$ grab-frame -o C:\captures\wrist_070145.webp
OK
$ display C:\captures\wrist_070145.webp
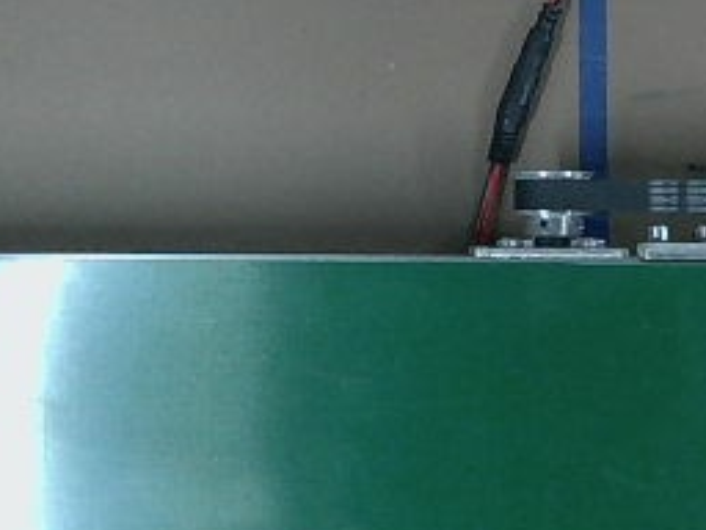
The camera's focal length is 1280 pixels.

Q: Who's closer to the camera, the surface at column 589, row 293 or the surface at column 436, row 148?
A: the surface at column 589, row 293
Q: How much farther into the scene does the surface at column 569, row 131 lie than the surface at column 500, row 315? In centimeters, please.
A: roughly 6.2 cm
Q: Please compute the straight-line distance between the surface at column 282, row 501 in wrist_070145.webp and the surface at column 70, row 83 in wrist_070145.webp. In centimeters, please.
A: roughly 17.5 cm
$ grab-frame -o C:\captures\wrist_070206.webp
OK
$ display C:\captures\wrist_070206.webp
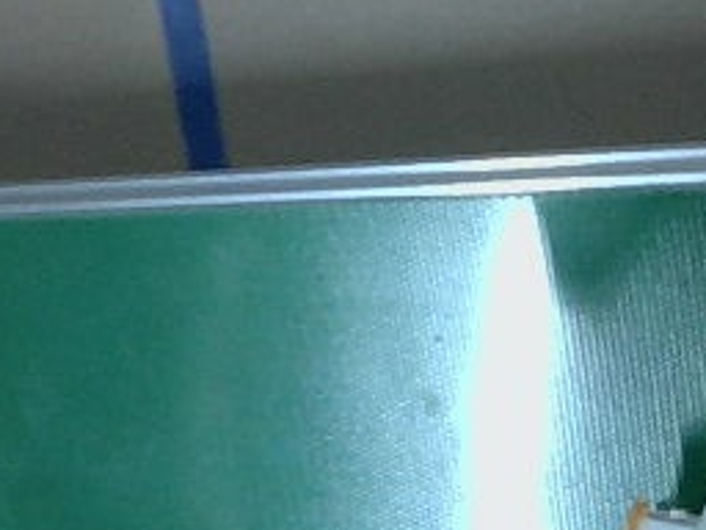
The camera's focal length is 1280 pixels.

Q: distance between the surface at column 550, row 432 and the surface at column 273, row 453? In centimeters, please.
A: roughly 4.9 cm
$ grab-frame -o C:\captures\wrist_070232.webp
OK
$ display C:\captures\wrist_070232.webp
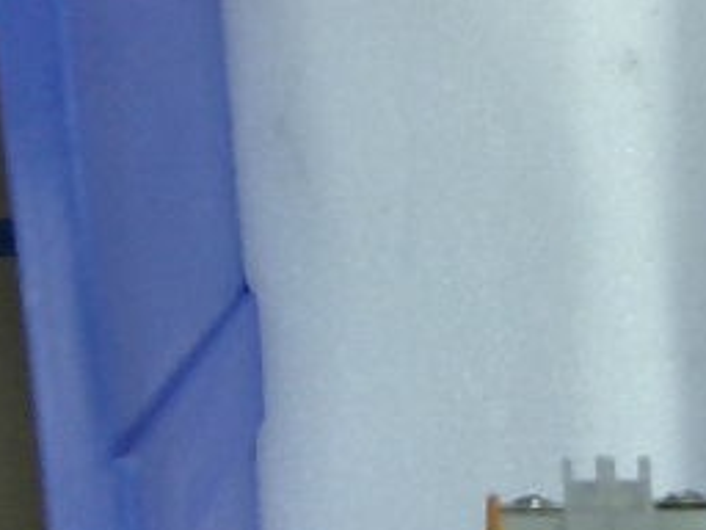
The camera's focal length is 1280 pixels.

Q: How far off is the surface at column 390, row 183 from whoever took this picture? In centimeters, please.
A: roughly 32.9 cm
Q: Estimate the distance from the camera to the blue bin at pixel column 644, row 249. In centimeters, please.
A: roughly 32.8 cm
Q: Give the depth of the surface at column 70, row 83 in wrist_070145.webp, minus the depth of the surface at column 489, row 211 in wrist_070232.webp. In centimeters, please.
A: 14.5 cm
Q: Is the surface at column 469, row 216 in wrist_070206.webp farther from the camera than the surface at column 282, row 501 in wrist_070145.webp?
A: no
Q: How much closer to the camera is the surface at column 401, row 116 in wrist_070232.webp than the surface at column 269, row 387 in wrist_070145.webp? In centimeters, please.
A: 7.3 cm
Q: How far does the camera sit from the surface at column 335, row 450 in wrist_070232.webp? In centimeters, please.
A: roughly 34.4 cm
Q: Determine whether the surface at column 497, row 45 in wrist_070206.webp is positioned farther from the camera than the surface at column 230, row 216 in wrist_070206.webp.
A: yes
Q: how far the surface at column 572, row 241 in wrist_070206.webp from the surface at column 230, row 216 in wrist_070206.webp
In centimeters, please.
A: roughly 5.5 cm
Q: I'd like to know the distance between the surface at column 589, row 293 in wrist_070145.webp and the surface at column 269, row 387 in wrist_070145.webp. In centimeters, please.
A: roughly 10.2 cm
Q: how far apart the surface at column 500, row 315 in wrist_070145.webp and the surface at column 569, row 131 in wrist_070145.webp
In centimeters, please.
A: roughly 9.4 cm
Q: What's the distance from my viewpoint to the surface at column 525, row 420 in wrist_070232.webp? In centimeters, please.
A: roughly 34.0 cm
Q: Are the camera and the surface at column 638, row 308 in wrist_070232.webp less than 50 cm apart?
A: yes
